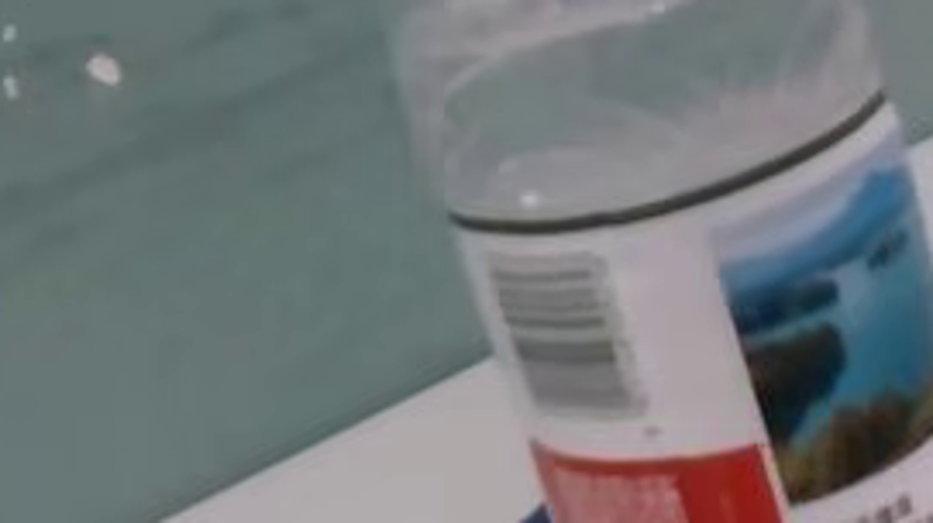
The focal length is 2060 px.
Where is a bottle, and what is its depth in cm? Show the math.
Location: (631, 49)
Edges: (458, 240), (885, 105)
Span in the image = sqrt((885 - 458)**2 + (240 - 105)**2) = 448 px
True span ~ 6.1 cm
Depth = focal length * true span / span in the image = 2060 * 6.1 / 448 = 28.0 cm
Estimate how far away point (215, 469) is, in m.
0.592
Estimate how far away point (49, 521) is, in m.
0.573
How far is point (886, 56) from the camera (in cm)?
66.9
